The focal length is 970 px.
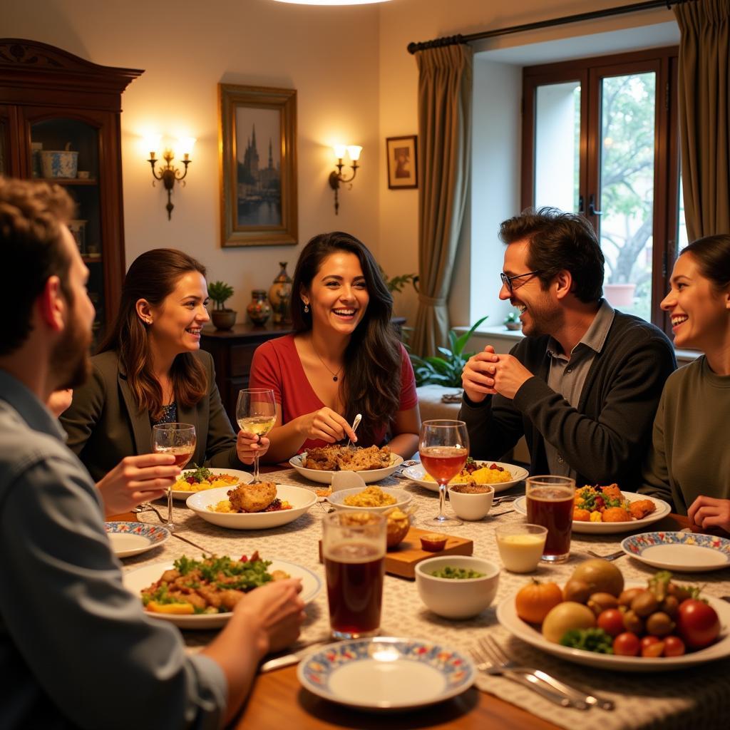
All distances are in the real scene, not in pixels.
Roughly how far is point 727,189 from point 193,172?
10.1ft

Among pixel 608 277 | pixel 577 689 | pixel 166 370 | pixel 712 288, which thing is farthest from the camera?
pixel 608 277

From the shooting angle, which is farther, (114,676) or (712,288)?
(712,288)

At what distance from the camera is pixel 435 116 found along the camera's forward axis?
20.2 ft

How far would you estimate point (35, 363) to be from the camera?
3.68ft

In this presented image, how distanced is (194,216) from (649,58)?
285 centimetres

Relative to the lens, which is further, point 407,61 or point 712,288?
point 407,61

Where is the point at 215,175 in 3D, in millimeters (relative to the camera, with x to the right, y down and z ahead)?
(-931, -1184, 6016)

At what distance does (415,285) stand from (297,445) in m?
4.03

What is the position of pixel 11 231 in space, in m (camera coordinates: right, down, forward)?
(-0.38, -0.15, 1.05)

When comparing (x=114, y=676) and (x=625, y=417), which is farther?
(x=625, y=417)

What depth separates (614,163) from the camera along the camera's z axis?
5910mm

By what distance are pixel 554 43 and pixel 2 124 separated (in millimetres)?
3103

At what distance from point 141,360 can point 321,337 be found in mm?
691

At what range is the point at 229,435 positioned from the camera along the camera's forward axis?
9.38 ft

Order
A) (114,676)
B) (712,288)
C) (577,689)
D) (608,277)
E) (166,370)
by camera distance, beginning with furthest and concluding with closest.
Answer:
1. (608,277)
2. (166,370)
3. (712,288)
4. (577,689)
5. (114,676)

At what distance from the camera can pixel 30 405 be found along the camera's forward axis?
3.68 ft

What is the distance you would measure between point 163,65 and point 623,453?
4.25m

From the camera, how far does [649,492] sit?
2336mm

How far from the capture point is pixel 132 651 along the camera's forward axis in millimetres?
1026

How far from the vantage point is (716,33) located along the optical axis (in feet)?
15.5

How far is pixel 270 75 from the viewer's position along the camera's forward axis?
244 inches

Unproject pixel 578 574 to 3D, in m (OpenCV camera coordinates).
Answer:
(0.32, 0.31, 1.43)
